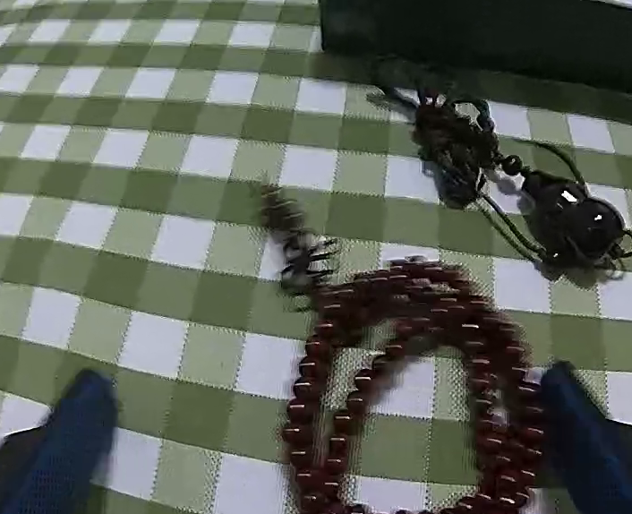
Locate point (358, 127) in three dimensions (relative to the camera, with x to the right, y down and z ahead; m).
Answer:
(0.013, -0.038, 0.159)

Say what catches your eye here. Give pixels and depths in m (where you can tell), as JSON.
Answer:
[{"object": "dark red bead necklace", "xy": [403, 436]}, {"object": "empty green box", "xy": [586, 47], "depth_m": 0.153}]

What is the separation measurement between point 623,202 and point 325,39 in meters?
0.107

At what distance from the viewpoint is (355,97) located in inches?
6.52

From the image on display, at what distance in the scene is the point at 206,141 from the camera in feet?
0.516

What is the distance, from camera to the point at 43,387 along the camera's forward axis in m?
0.119

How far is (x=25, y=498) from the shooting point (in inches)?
2.89

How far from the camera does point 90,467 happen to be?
100 mm

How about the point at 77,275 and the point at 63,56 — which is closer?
the point at 77,275

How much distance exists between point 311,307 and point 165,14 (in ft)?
0.443

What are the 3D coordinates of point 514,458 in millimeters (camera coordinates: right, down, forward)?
(42, 43, 106)

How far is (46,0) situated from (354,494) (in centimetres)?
23.0

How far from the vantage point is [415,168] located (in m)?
0.150

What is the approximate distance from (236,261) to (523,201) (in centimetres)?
7.9

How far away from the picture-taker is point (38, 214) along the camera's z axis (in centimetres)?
14.5

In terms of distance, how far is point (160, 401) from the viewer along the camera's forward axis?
0.118 m

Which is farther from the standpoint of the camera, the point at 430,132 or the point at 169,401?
the point at 430,132

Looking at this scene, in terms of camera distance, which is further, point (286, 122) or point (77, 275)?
point (286, 122)
